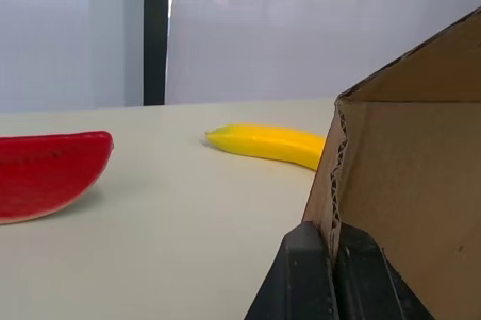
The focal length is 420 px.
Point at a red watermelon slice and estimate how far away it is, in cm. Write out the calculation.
Pixel: (17, 173)
Endpoints: (26, 136), (29, 219)
Span in pixels = √((29 - 26)² + (219 - 136)²) = 83 px
Actual span ≈ 6.2 cm
Depth = focal length × actual span / span in pixels = 420 × 6.2 / 83 = 31.4 cm
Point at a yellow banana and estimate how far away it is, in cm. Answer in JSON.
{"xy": [264, 141], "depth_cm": 45.7}
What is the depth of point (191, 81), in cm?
74.8
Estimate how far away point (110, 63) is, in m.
0.639
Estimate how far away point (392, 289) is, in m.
0.067
